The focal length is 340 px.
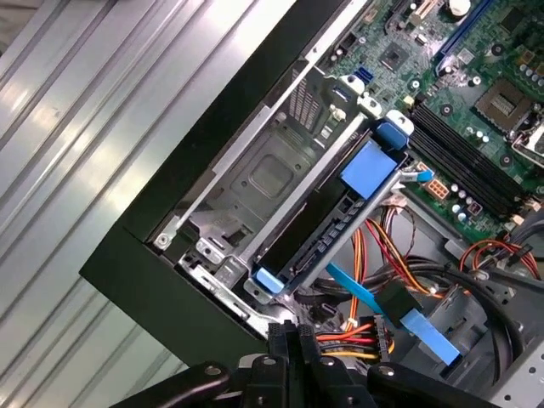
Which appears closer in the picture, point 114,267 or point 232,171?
point 114,267

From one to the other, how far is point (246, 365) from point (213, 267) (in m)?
0.083

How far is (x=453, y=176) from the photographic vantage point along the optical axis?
0.316 metres

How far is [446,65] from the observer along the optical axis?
319mm

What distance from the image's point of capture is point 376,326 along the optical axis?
0.551ft

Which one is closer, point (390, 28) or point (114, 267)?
point (114, 267)

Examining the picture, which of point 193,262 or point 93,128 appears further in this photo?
point 93,128

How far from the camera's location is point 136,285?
0.575 feet

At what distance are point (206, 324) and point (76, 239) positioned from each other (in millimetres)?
253

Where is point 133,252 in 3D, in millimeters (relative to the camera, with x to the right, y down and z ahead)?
(-72, 23, 175)

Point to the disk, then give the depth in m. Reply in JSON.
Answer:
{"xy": [319, 225], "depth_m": 0.191}

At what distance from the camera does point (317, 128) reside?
0.940 feet

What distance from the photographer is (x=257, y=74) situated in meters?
0.170

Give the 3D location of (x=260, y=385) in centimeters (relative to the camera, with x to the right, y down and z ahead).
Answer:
(-0.3, 4.8, 9.2)

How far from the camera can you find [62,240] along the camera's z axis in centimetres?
35.7

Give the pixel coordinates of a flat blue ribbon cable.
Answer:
(431, 337)

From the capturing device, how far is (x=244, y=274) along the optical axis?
19.3 centimetres

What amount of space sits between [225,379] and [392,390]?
0.050 meters

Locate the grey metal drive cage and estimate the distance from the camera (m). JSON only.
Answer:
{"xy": [263, 183], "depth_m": 0.342}

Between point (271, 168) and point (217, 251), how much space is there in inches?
6.62
